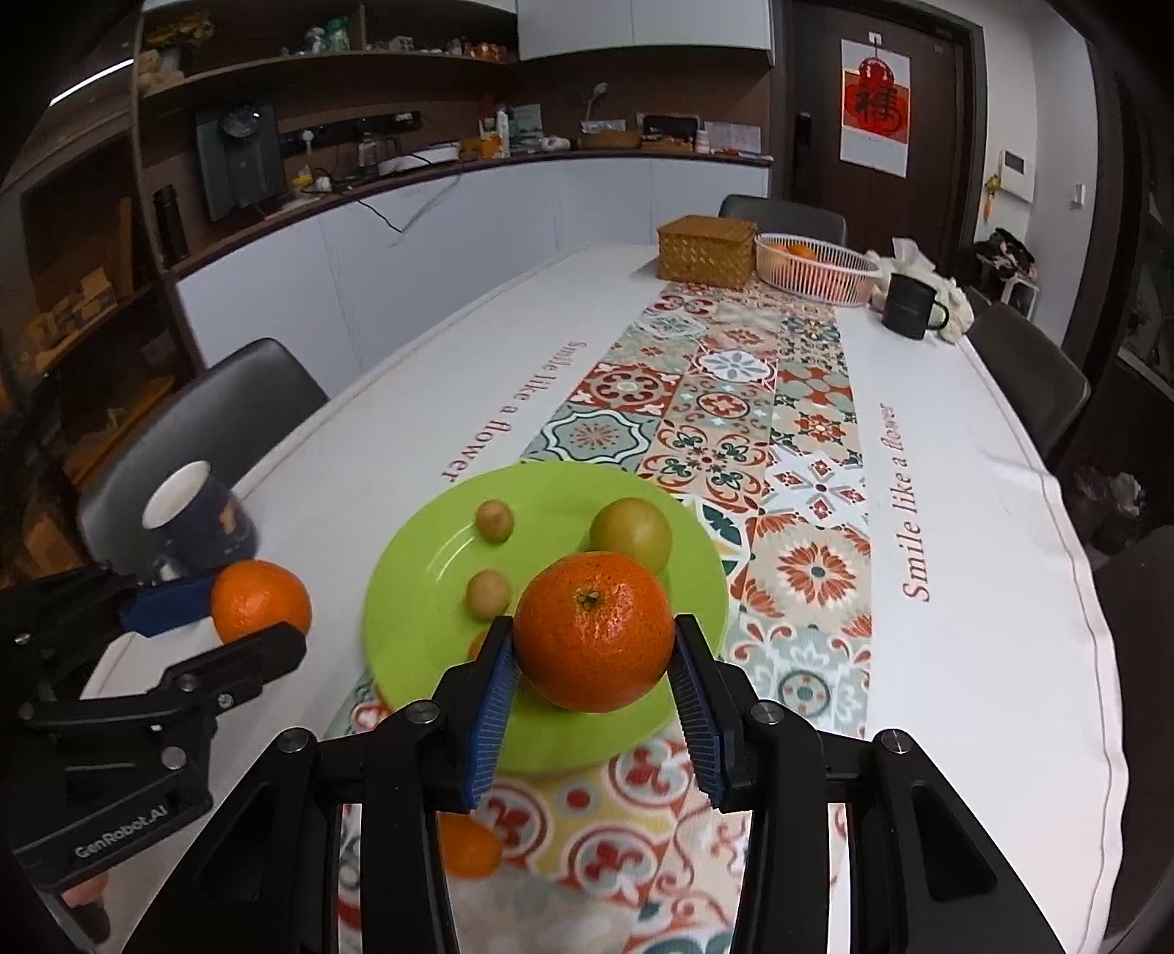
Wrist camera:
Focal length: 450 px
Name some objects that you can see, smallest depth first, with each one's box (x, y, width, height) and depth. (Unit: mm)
- yellow-green round fruit: [465, 569, 47, 53]; 247 mm
- yellow-green round fruit: [590, 498, 82, 76]; 249 mm
- green plate: [364, 462, 364, 311]; 251 mm
- yellow-green round fruit: [474, 500, 40, 45]; 289 mm
- black mug: [882, 274, 67, 66]; 540 mm
- white plastic basket: [755, 233, 126, 73]; 623 mm
- brown woven basket: [657, 215, 99, 73]; 660 mm
- dark gray chair: [719, 194, 128, 52]; 961 mm

